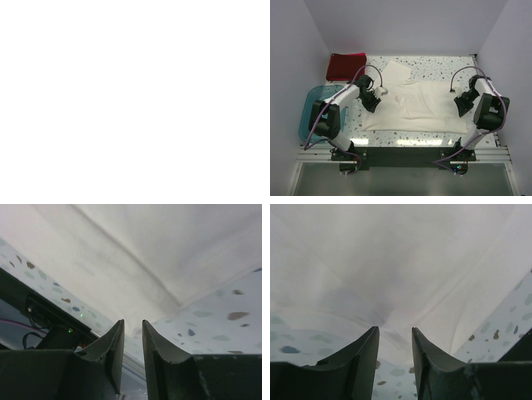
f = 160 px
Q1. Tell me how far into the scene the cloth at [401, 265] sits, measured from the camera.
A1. Looks like 17.6 centimeters.

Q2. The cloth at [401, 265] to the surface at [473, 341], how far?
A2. They're about 16.7 centimeters apart.

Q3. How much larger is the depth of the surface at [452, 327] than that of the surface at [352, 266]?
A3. Around 5.9 centimeters, I think.

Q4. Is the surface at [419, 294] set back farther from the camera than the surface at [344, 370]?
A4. Yes.

